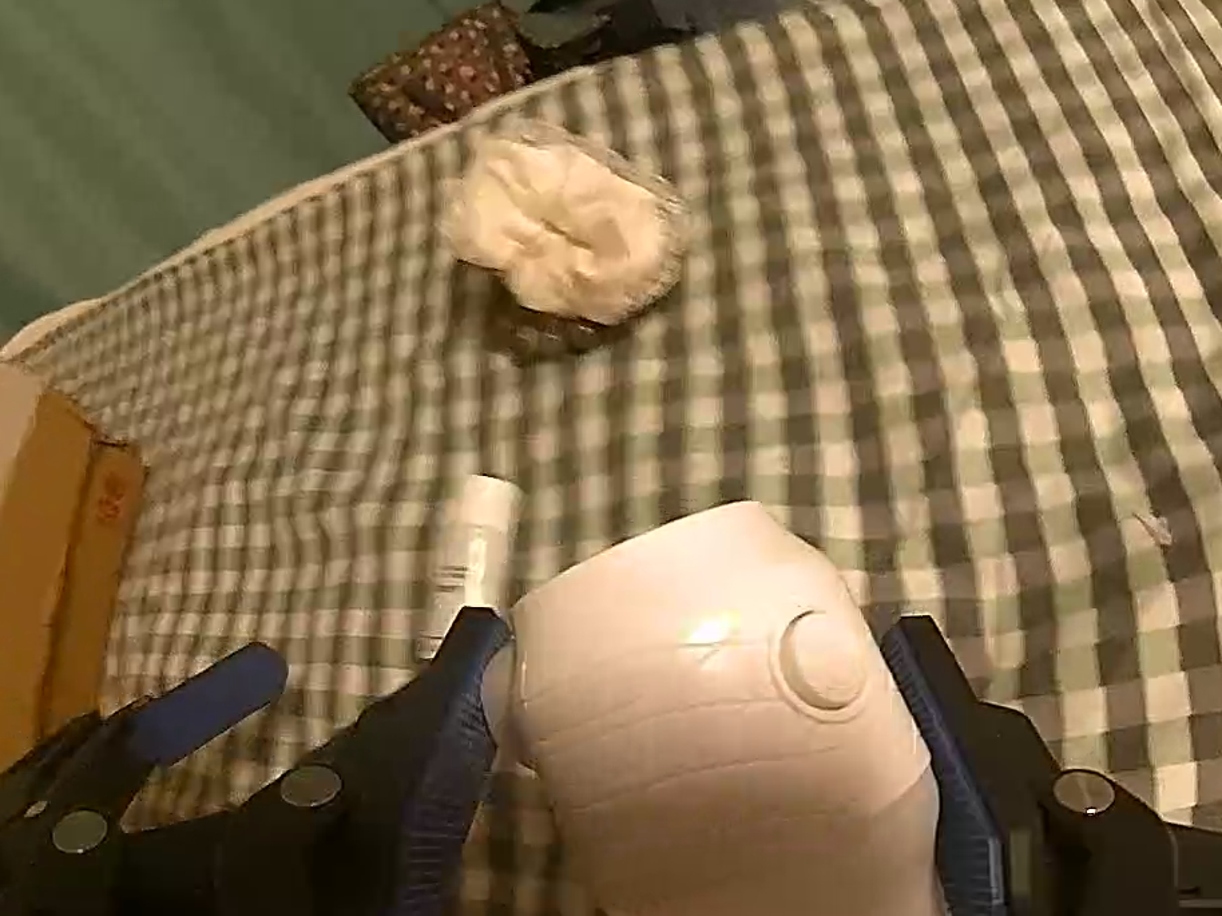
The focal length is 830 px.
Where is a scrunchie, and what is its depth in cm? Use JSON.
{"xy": [564, 233], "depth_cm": 26.9}
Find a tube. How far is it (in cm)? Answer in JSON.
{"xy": [471, 559], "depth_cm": 23.2}
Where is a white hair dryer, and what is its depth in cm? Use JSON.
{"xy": [765, 800], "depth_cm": 8.0}
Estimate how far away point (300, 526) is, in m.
0.294
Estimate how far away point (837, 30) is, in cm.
30.6
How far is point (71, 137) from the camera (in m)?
0.735
